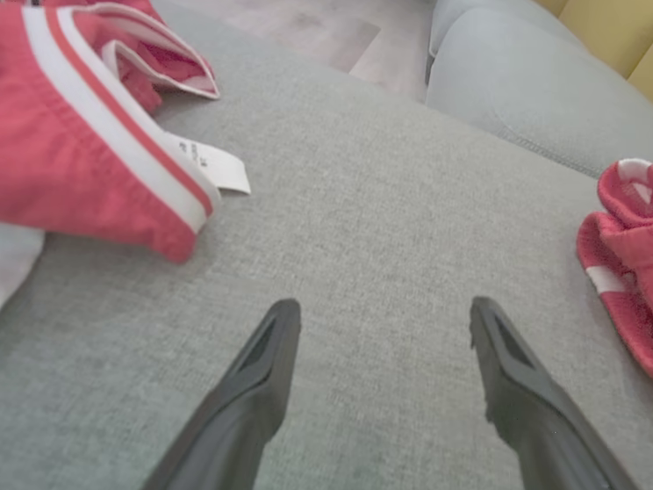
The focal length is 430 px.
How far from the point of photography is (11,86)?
12.9 centimetres

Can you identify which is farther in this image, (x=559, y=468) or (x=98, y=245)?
(x=98, y=245)

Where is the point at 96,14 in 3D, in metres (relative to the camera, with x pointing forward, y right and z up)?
(0.194, -0.094, 0.095)

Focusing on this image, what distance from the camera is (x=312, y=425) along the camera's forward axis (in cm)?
12.5

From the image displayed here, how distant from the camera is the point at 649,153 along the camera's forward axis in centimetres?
58.5

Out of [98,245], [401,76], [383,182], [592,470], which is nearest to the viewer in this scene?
[592,470]

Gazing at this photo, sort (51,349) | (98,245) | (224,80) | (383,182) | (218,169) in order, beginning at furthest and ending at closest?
(224,80) → (383,182) → (218,169) → (98,245) → (51,349)

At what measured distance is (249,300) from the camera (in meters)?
0.151

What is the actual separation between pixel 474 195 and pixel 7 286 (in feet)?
0.707

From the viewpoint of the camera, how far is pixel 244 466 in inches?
2.86

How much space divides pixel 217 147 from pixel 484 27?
43.05 inches

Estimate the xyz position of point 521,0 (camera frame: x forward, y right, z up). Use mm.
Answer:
(1848, 854, 1076)

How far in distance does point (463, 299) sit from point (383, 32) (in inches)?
86.72

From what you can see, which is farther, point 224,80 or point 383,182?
point 224,80

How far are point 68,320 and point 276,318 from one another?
0.231 ft

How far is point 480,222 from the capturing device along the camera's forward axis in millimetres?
225

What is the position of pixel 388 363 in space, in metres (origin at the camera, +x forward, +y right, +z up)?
(0.145, 0.021, -0.041)

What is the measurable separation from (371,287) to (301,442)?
67mm

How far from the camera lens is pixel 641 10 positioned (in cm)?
142.2

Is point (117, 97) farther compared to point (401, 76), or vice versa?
point (401, 76)

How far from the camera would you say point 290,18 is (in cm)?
177.9

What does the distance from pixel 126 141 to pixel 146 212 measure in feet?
0.069

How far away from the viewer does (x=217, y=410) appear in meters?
0.076
